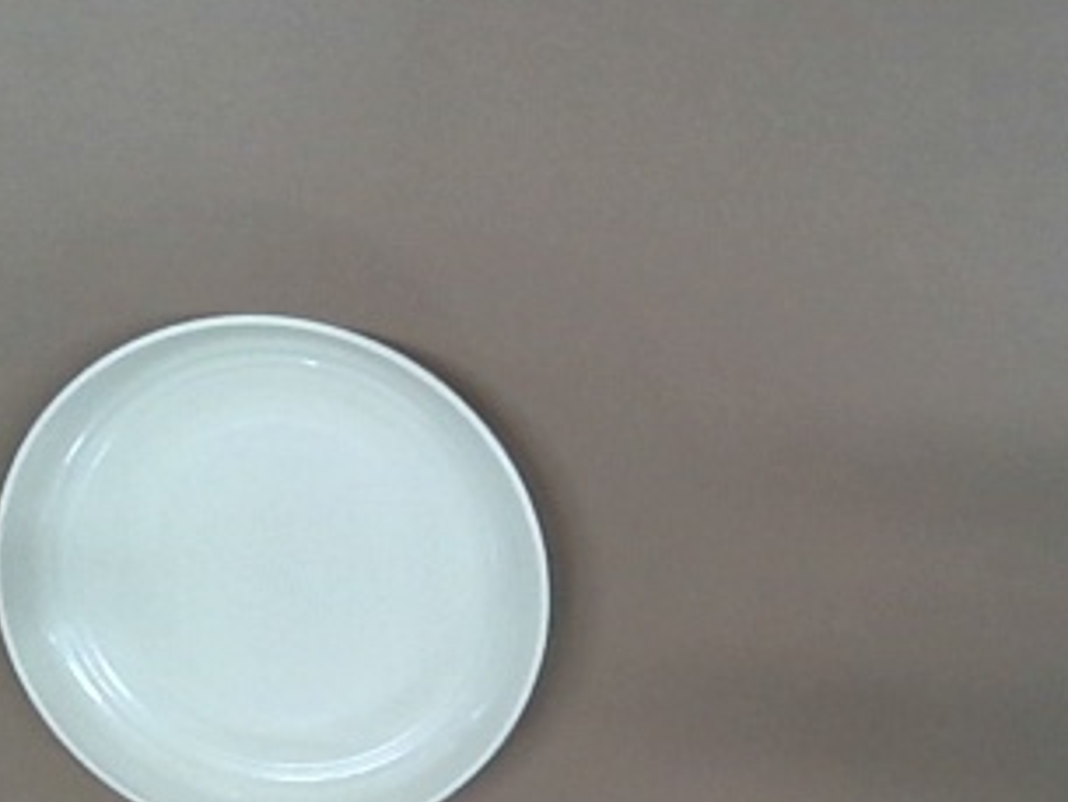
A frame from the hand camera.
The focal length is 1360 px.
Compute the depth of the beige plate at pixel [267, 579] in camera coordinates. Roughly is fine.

approx. 50 cm

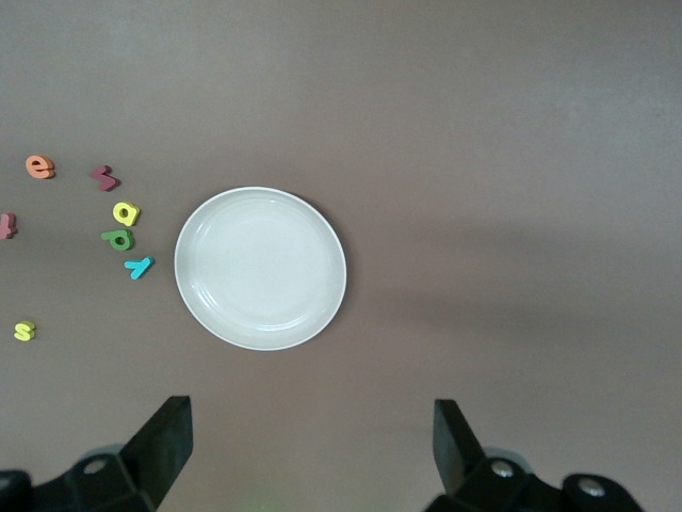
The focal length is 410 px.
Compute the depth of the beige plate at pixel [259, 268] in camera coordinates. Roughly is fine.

approx. 49 cm

